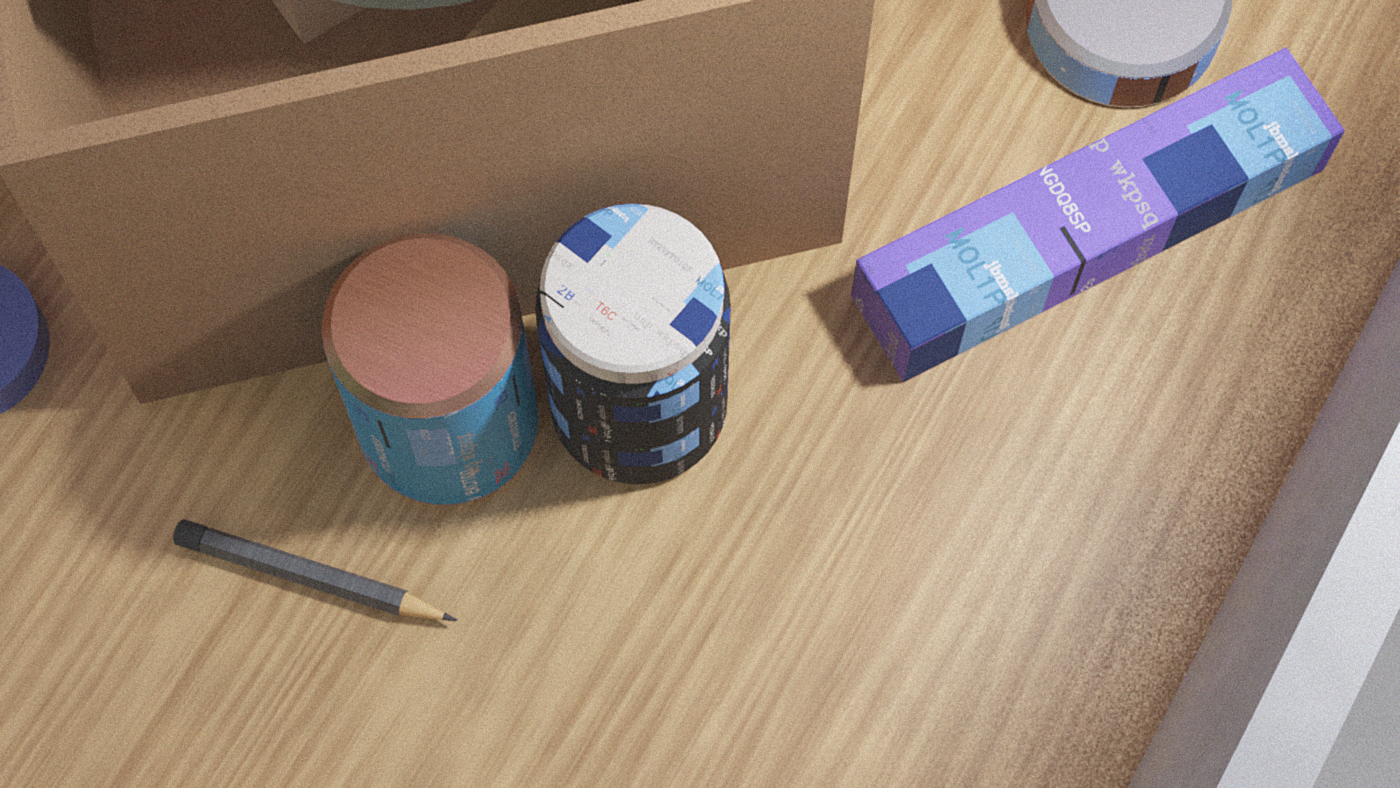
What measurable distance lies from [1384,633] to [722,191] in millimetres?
407

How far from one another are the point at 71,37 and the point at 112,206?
175mm

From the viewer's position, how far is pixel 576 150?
882 mm

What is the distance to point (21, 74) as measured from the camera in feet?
2.73

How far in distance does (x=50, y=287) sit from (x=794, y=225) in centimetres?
31.4

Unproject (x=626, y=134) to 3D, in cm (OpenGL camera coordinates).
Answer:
(-2.7, 9.5, -88.0)

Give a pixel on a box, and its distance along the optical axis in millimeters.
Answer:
[1094,213], 985 millimeters

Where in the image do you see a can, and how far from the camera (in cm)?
[433,367], 88.3 cm

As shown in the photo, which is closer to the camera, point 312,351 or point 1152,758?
point 1152,758

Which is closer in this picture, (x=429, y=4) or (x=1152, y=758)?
(x=1152, y=758)

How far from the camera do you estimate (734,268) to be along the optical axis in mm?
1018

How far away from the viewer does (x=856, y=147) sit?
1038mm

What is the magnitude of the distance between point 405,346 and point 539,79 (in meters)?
0.12

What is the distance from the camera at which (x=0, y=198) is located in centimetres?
102.9

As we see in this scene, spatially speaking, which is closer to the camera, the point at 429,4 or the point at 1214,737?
the point at 1214,737

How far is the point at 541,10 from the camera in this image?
987 millimetres

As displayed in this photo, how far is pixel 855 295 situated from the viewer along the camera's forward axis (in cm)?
100.6

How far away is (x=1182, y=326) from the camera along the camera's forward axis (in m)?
1.01

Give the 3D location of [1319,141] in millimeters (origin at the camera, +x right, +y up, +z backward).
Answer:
(256, 104, -997)
